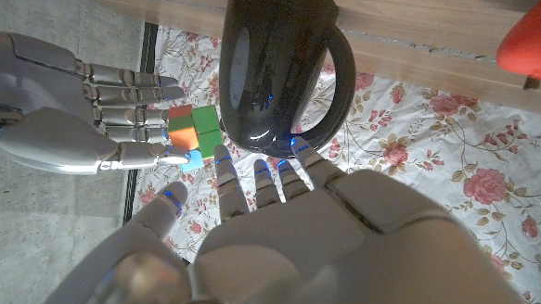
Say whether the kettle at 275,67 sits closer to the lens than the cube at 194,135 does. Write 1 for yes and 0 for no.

0

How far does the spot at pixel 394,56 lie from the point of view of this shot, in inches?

about 15.3 in

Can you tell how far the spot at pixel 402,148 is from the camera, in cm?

about 55.8 cm

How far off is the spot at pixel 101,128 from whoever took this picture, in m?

about 0.207 m

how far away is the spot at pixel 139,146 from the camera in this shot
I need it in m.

about 0.177 m

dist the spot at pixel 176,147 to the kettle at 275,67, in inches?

about 5.9 in

